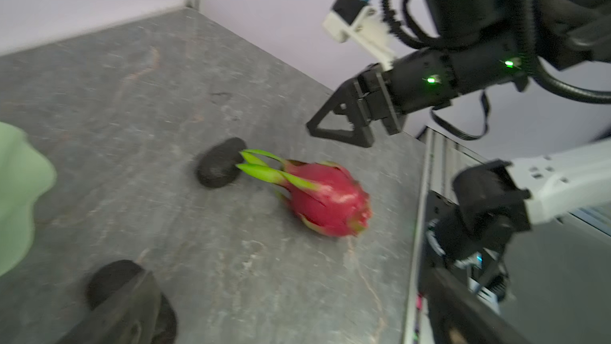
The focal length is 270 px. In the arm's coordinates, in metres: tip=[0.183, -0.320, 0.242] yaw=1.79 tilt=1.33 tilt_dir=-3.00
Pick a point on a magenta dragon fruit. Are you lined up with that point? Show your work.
Magenta dragon fruit: at (327, 201)
Where the gripper would land, going straight down: below the image
Offset right in the image ~ 0.100 m
Offset up in the image ~ 0.158 m
Image right, in the arm's axes = (cos(yaw), sin(yaw)) = (cos(1.79), sin(1.79)) = (-0.217, 0.976)
Image up, in the arm's axes = (-sin(yaw), cos(yaw)) = (-0.976, -0.217)
Move = offset right * image right + offset up * image up = 0.100 * (-0.217, 0.976) + 0.158 * (-0.976, -0.217) = (-0.176, 0.063) m
New position = tip + move = (0.183, -0.320) + (-0.176, 0.063) = (0.007, -0.257) m
Length of the move = sqrt((-0.176)**2 + 0.063**2) = 0.187 m
Lined up (within 0.02 m)? 0.187 >= 0.02, so no
